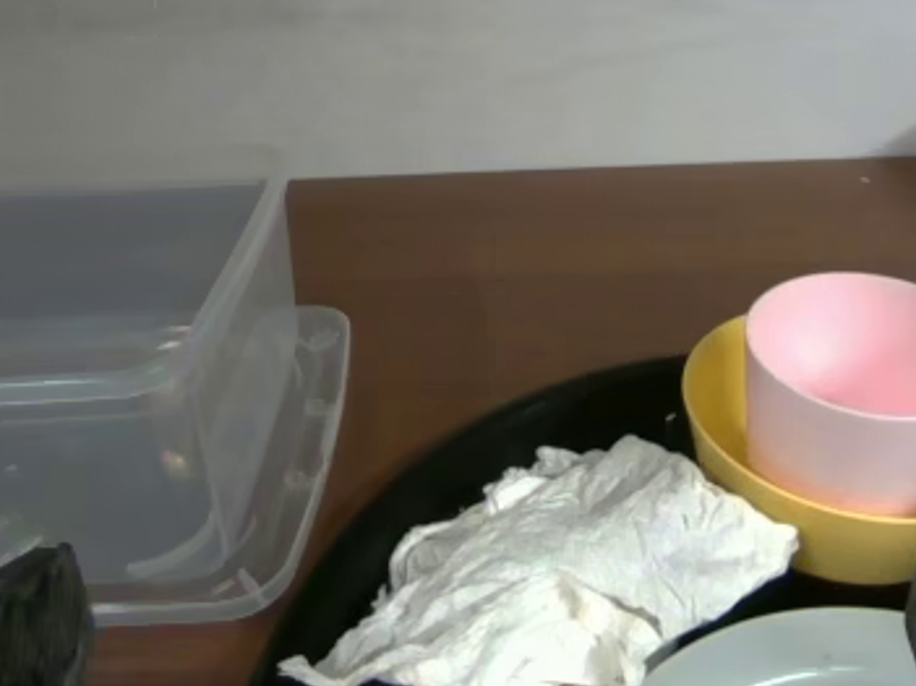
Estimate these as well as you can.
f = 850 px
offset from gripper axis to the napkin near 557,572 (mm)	right 16, down 115
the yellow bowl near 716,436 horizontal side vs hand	right
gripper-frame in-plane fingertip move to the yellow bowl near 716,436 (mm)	right 76, down 109
